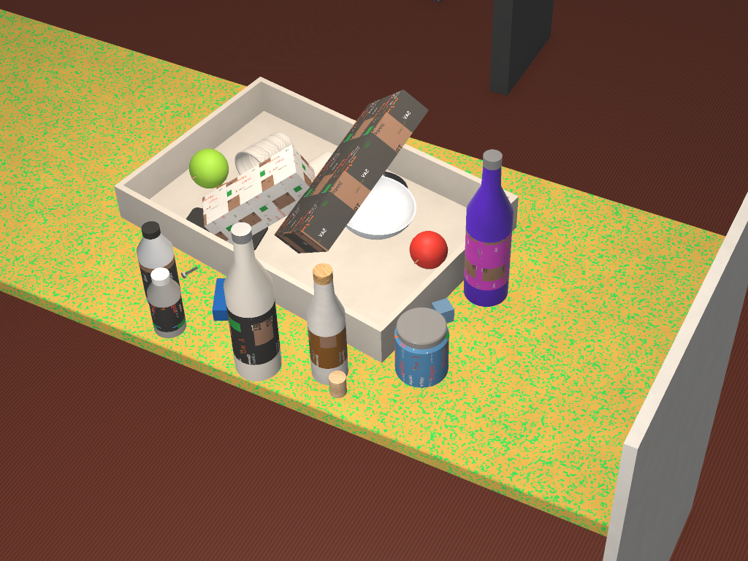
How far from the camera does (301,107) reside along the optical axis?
100.47 inches

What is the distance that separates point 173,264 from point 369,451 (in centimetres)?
98.6

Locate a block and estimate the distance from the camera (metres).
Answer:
(444, 309), 2.207 metres

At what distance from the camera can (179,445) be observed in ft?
10.086

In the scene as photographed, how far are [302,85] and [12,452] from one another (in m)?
1.513

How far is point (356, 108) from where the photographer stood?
3.946 meters

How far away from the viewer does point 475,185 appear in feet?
7.770

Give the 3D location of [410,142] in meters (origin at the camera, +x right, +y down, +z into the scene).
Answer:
(0.071, -0.267, 2.561)

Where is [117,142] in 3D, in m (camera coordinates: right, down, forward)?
(-0.500, -0.269, 2.583)

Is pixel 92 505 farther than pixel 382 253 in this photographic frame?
Yes

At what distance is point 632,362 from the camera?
2.153 m

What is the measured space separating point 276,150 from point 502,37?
1567mm

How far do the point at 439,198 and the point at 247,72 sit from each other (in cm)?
178.9

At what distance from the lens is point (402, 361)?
209.4 cm

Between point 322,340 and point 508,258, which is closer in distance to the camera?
point 322,340

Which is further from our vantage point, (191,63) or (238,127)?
(191,63)

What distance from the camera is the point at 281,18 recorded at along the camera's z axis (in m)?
4.285

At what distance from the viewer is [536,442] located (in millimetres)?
2044
